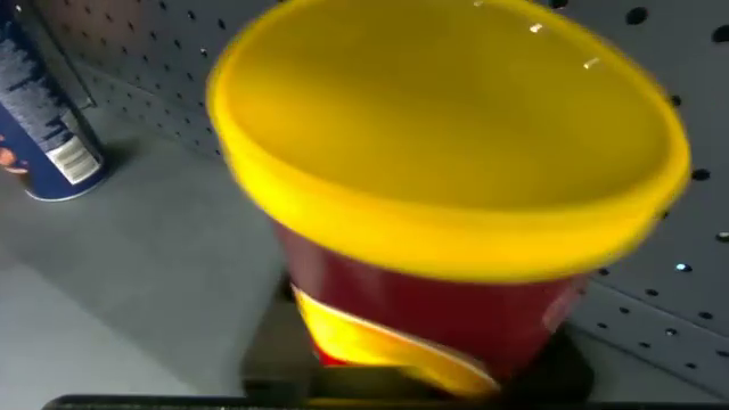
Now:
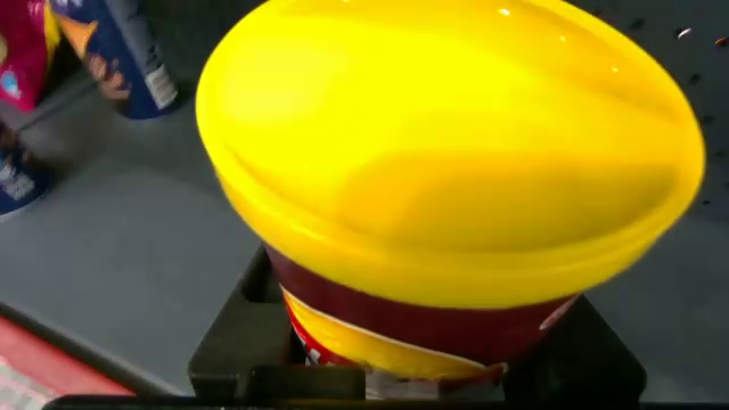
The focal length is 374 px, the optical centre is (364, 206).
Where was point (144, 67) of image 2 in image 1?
[42, 144]
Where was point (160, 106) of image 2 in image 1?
[74, 183]
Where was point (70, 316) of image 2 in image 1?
out of view
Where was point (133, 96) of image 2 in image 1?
[34, 174]
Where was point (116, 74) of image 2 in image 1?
[4, 152]
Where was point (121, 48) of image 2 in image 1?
[8, 123]
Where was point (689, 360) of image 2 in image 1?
out of view
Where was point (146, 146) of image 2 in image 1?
[49, 233]
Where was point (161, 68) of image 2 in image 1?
[71, 141]
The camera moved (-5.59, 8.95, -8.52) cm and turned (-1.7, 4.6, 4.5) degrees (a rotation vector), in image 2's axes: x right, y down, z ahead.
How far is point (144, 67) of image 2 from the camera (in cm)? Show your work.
Match in image 1: (42, 144)
Lens distortion: small
Corrected for the turn = (42, 144) rotated by (1.7, -4.6, -4.5) degrees = (-21, 156)
Disparity in x = -21 - 144 = -165 px
Pixels from centre = -21 - 364 = -385 px
Depth = (focal length * move right - pixels from centre * move ahead) / disparity = (374 * (-5.59) - (-385) * (-8.52)) / (-165) = (-2090.66 - 3280.2) / (-165) = -5370.86 / (-165) = 32.6 cm
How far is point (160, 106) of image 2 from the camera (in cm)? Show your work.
Match in image 1: (74, 183)
Lens distortion: small
Corrected for the turn = (74, 183) rotated by (1.7, -4.6, -4.5) degrees = (21, 196)
Disparity in x = 21 - 160 = -139 px
Pixels from centre = 21 - 364 = -343 px
Depth = (focal length * move right - pixels from centre * move ahead) / disparity = (374 * (-5.59) - (-343) * (-8.52)) / (-139) = (-2090.66 - 2922.36) / (-139) = -5013.02 / (-139) = 36.1 cm
